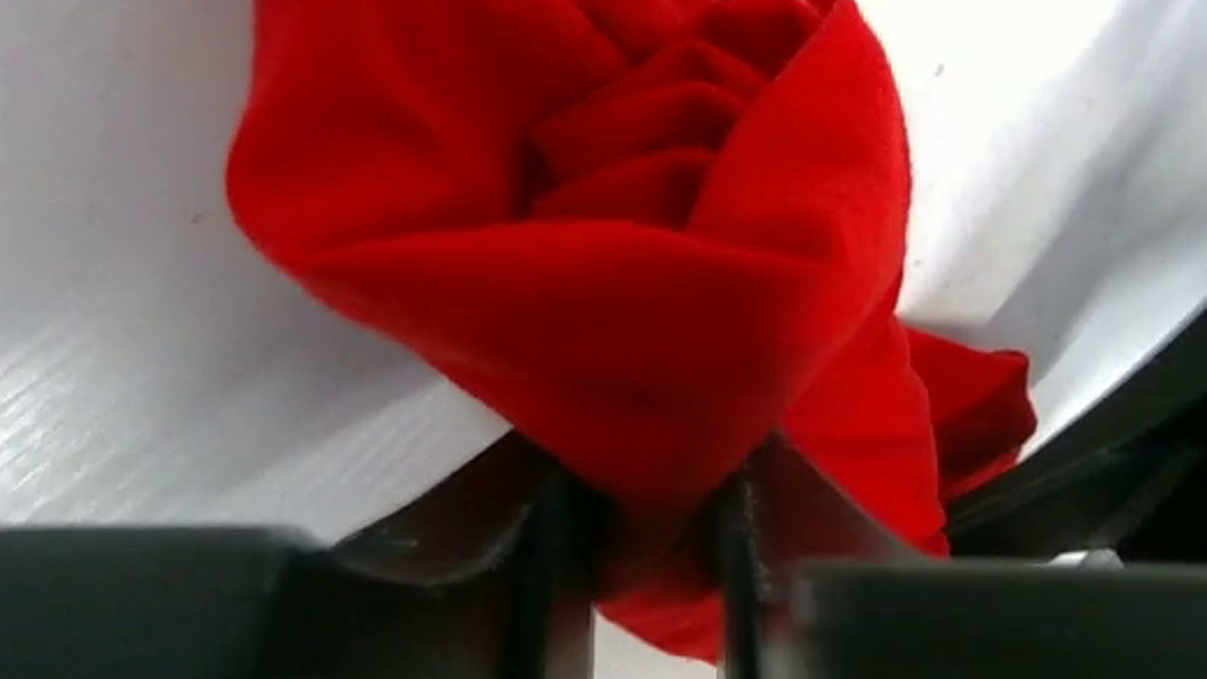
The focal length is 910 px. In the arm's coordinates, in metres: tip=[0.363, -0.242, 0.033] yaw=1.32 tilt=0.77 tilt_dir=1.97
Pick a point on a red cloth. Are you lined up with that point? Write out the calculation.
Red cloth: pixel (606, 182)
Going straight down, the gripper lands at: (592, 324)
Error right in the picture ≈ -0.019 m
Error up in the picture ≈ 0.044 m
Picture right, in the arm's axes = (cos(yaw), sin(yaw)) = (cos(1.32), sin(1.32)) = (0.248, 0.969)
Picture up, in the arm's axes = (-sin(yaw), cos(yaw)) = (-0.969, 0.248)
Move = error right · picture right + error up · picture up = -0.019 · (0.248, 0.969) + 0.044 · (-0.969, 0.248) = (-0.047, -0.007) m
Target = tip + move = (0.363, -0.242) + (-0.047, -0.007) = (0.316, -0.249) m
Length of the move = √((-0.047)² + (-0.007)²) = 0.048 m
Lined up (within 0.02 m)? 0.048 ≥ 0.02, so no
